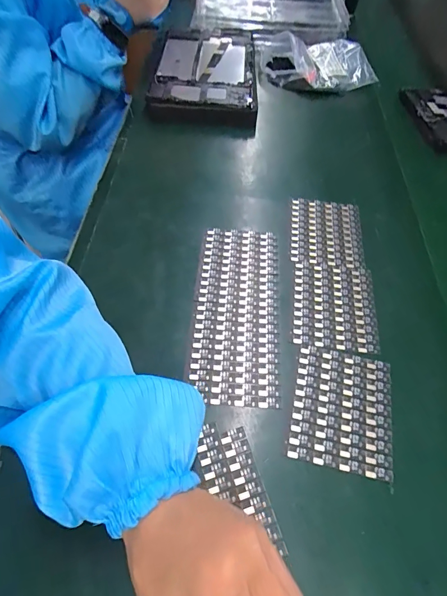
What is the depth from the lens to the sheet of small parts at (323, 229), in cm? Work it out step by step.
Edge pixels: (290, 233), (361, 233)
Actual size across the view ~ 8.3 cm
Size in pixels = 361 - 290 = 71 px
Focal length ~ 370 px
Distance = focal length * actual size / size in pixels = 370 * 8.3 / 71 = 43.3 cm
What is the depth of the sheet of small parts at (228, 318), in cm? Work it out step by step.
Edge pixels: (236, 230), (235, 407)
Actual size across the view ~ 17.5 cm
Size in pixels = sqrt((236 - 235)**2 + (407 - 230)**2) = 177 px
Distance = focal length * actual size / size in pixels = 370 * 17.5 / 177 = 36.6 cm
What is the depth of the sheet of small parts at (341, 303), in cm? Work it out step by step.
Edge pixels: (335, 266), (335, 349)
Actual size across the view ~ 8.3 cm
Size in pixels = 349 - 266 = 83 px
Distance = focal length * actual size / size in pixels = 370 * 8.3 / 83 = 37.0 cm
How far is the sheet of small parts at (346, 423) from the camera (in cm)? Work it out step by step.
Edge pixels: (339, 351), (340, 471)
Actual size across the view ~ 10.1 cm
Size in pixels = sqrt((340 - 339)**2 + (471 - 351)**2) = 120 px
Distance = focal length * actual size / size in pixels = 370 * 10.1 / 120 = 31.1 cm
